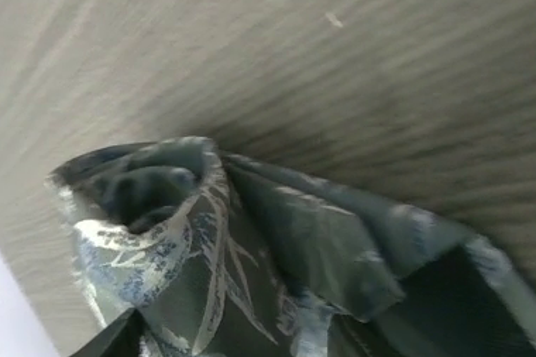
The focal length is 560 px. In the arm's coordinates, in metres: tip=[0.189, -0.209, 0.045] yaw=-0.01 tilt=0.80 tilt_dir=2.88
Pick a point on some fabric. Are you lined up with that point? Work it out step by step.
Fabric: pixel (234, 251)
Where the gripper would land if lowered vertically: (241, 322)
Offset right in the picture ≈ -0.007 m
Offset up in the picture ≈ 0.016 m
Picture right, in the arm's axes = (cos(yaw), sin(yaw)) = (cos(-0.01), sin(-0.01)) = (1.000, -0.010)
Picture up, in the arm's axes = (-sin(yaw), cos(yaw)) = (0.010, 1.000)
Move = offset right × picture right + offset up × picture up = -0.007 × (1.000, -0.010) + 0.016 × (0.010, 1.000) = (-0.007, 0.016) m
New position = tip + move = (0.189, -0.209) + (-0.007, 0.016) = (0.182, -0.193) m
Length of the move = √((-0.007)² + 0.016²) = 0.017 m
Lined up (within 0.02 m)? 0.017 < 0.02, so yes
